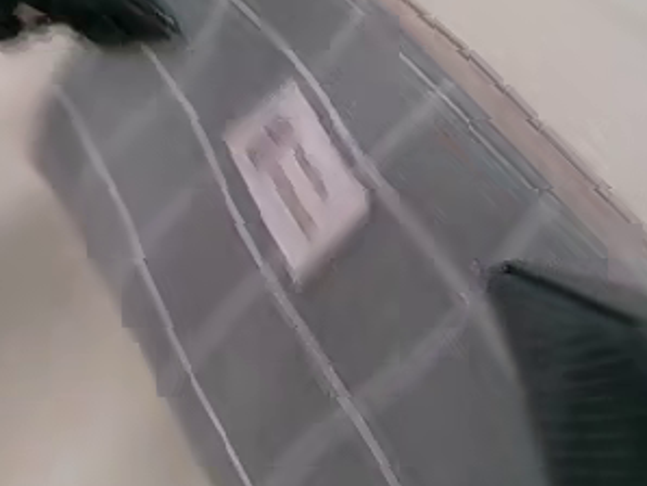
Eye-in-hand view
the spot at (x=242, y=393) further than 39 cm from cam no
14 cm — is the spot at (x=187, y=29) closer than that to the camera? no
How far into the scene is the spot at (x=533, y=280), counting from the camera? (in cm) 9.9
